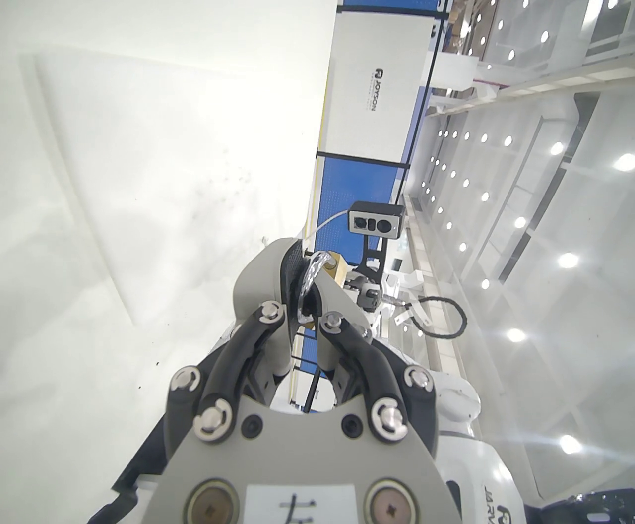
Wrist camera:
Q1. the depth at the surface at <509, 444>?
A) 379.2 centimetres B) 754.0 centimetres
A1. A) 379.2 centimetres

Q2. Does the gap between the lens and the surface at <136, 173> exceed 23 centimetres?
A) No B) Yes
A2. A) No

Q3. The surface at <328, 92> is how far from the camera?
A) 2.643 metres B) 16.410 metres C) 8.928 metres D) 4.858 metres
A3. A) 2.643 metres

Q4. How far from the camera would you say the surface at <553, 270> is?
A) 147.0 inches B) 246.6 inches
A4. A) 147.0 inches

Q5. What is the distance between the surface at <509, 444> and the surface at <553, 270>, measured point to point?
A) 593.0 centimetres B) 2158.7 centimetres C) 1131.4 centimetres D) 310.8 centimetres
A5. D) 310.8 centimetres

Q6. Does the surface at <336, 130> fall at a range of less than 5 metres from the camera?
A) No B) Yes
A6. B) Yes

